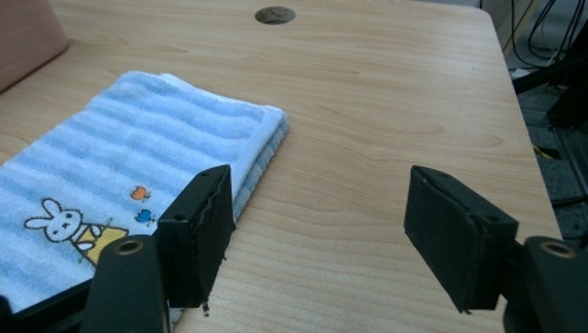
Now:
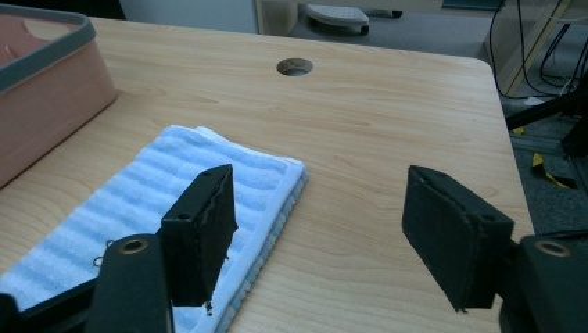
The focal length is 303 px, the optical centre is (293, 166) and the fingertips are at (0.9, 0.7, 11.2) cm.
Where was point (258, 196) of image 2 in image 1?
[230, 147]
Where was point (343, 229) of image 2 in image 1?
[329, 183]
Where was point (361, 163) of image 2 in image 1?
[349, 112]
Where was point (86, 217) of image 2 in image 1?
[17, 172]
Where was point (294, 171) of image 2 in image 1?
[272, 118]
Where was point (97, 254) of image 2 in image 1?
[30, 215]
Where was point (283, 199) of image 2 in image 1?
[259, 148]
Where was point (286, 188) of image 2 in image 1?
[263, 136]
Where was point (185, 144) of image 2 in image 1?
[144, 92]
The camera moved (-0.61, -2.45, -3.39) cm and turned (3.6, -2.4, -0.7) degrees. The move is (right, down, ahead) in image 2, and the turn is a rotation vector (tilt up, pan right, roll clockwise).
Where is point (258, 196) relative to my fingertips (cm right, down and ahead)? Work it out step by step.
Same point in image 1: (230, 147)
Lens distortion: small
With the camera's turn undone = (230, 147) rotated by (-3.6, 2.4, 0.7) degrees = (243, 165)
Shift in y = 165 - 196 = -31 px
Pixels from centre = 165 - 166 = -1 px
Depth = (focal length × move down - pixels from centre × move ahead) / shift = (303 × (-2.45) - (-1) × (-3.39)) / (-31) = (-742.35 - 3.39) / (-31) = -745.74 / (-31) = 24.1 cm
Right of the camera = (x - centre x) × depth / focal length = (258 - 293) × 24.1 / 303 = -2.8 cm
Down from the camera = (y - centre y) × depth / focal length = (196 - 166) × 24.1 / 303 = 2.4 cm
Offset = (right, down, depth) - fingertips = (-2.8, 2.4, 24.1) - (0.9, 0.7, 11.2) = (-3.7, 1.7, 12.9) cm
If I closed now, would that point be between the fingertips? no
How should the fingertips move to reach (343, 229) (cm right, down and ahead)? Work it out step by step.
Same point in image 1: (329, 183)
Lens distortion: small
With the camera's turn undone = (329, 183) rotated by (-3.6, 2.4, 0.7) degrees = (342, 203)
Shift in y = 203 - 229 = -26 px
Pixels from centre = 203 - 166 = 37 px
Depth = (focal length × move down - pixels from centre × move ahead) / shift = (303 × (-2.45) - 37 × (-3.39)) / (-26) = (-742.35 - (-125.43)) / (-26) = -616.92 / (-26) = 23.7 cm
Right of the camera = (x - centre x) × depth / focal length = (343 - 293) × 23.7 / 303 = 3.9 cm
Down from the camera = (y - centre y) × depth / focal length = (229 - 166) × 23.7 / 303 = 4.9 cm
Offset = (right, down, depth) - fingertips = (3.9, 4.9, 23.7) - (0.9, 0.7, 11.2) = (3.0, 4.2, 12.5) cm
If I closed now, would that point be between the fingertips? no
